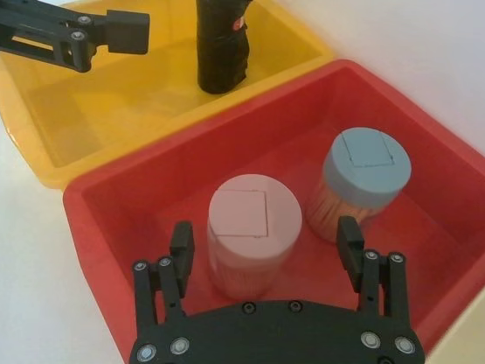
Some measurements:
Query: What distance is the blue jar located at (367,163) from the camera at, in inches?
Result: about 7.8 in
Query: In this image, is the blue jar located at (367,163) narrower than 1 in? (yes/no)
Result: no
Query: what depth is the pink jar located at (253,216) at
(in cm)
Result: about 17.4 cm
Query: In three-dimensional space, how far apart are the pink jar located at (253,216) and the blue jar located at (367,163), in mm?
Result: about 76 mm
